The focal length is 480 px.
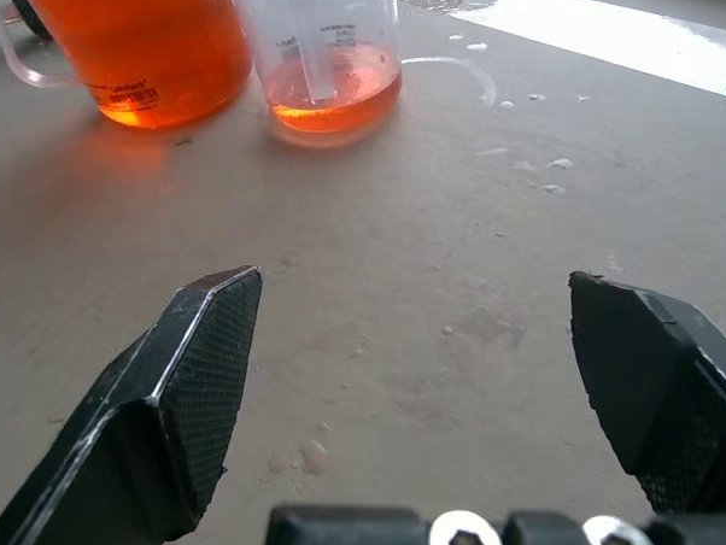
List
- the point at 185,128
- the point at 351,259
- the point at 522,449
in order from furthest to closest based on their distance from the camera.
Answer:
the point at 185,128 → the point at 351,259 → the point at 522,449

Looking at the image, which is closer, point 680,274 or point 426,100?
point 680,274

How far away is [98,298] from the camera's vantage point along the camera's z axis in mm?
186

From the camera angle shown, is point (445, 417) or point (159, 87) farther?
point (159, 87)

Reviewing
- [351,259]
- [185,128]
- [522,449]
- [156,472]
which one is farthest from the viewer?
[185,128]

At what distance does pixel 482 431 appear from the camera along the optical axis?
0.453 feet

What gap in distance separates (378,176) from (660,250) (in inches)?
4.48

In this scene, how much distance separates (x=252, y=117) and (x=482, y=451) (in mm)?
201

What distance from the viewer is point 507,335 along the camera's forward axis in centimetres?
15.7

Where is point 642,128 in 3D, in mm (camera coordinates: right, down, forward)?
(125, -65, 212)

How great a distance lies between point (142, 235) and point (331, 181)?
0.09 m

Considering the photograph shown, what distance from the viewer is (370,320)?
6.60 inches

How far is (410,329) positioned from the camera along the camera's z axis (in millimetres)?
163

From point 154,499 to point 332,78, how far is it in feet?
0.63

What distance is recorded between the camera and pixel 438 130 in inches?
8.91

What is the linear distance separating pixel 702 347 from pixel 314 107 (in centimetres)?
19.3

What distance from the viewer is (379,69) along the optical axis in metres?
0.22

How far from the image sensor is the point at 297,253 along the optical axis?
0.623ft

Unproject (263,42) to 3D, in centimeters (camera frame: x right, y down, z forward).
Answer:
(-4.4, -10.1, 20.9)

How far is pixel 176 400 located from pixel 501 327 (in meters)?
0.12

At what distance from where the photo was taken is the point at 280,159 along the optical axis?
0.23 m

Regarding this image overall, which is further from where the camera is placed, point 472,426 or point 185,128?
point 185,128

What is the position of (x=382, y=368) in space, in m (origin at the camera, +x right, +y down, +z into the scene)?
(0.006, 0.031, 0.156)
